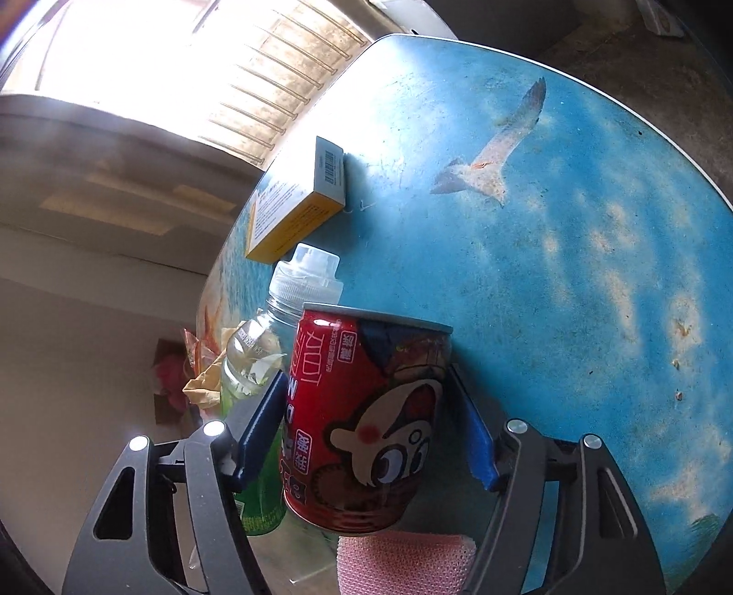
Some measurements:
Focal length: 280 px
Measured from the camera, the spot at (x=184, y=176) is 78.7 cm away.
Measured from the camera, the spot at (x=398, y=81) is 18.2 cm away.
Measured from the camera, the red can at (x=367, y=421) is 8.4 cm away.
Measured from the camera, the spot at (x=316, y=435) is 8.5 cm away.
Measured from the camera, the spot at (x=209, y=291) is 42.8 cm away.
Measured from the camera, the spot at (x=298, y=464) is 8.8 cm away.
